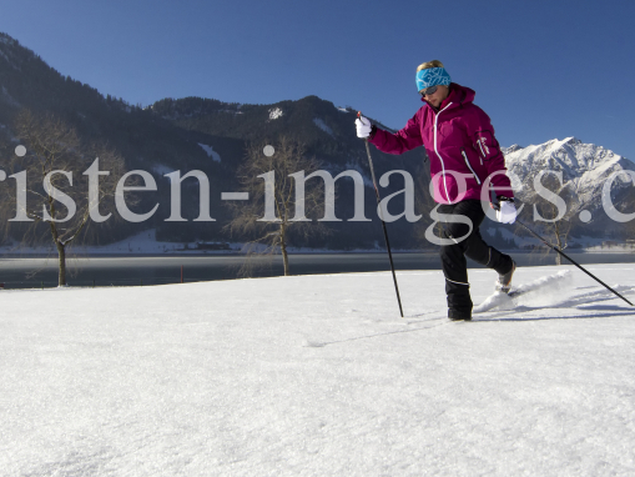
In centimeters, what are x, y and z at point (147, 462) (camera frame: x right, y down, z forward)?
(-38, 50, 131)

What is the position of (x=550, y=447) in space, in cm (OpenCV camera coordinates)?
(53, 46, 122)

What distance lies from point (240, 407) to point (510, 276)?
9.55ft

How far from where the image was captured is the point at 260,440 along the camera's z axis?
4.63 feet

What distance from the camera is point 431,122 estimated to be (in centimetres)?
389

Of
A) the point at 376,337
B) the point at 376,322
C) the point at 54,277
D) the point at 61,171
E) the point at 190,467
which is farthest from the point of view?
the point at 54,277

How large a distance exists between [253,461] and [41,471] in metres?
0.47

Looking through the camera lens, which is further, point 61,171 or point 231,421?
point 61,171

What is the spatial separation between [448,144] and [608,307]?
1.54 meters

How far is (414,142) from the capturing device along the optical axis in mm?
4402

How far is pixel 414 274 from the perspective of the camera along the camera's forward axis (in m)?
9.64

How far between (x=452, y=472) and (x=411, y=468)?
0.09 metres

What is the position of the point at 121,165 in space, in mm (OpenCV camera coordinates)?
(-8336, -3219, 23775)

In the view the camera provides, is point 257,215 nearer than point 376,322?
No

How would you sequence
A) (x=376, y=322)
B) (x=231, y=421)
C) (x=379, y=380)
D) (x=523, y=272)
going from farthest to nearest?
(x=523, y=272) → (x=376, y=322) → (x=379, y=380) → (x=231, y=421)

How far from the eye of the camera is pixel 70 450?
1.41 meters

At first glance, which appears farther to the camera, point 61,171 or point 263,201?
point 263,201

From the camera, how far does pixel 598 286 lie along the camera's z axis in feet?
15.9

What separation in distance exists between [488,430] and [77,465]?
0.97 m

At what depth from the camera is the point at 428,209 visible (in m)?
27.7

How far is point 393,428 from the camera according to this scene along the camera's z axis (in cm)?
142

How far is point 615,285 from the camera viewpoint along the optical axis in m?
5.00

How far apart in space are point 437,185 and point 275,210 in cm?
2222
